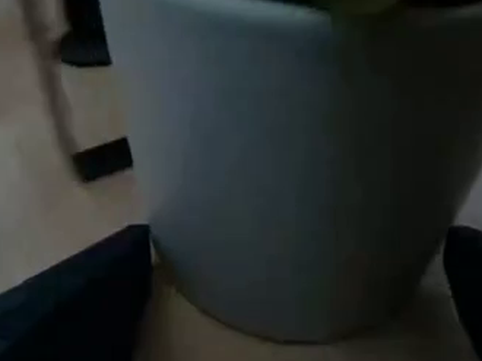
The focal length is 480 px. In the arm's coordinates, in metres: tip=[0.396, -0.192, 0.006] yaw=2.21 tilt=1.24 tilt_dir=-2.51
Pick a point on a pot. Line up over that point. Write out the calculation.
Pot: at (314, 120)
Going straight down, the gripper lands at: (295, 273)
Error right in the image ≈ -0.004 m
Error up in the image ≈ -0.020 m, after correcting for the viewing angle (in raw pixels, the point is above the landing spot)
Image right, in the arm's axes = (cos(yaw), sin(yaw)) = (cos(2.21), sin(2.21)) = (-0.597, 0.803)
Image up, in the arm's axes = (-sin(yaw), cos(yaw)) = (-0.803, -0.597)
Move = error right × image right + error up × image up = -0.004 × (-0.597, 0.803) + (-0.020) × (-0.803, -0.597) = (0.018, 0.009) m
New position = tip + move = (0.396, -0.192) + (0.018, 0.009) = (0.414, -0.183) m
Length of the move = √(0.018² + 0.009²) = 0.02012 m
Lined up to begin with (within 0.02 m)? 0.02012 ≥ 0.02, so no
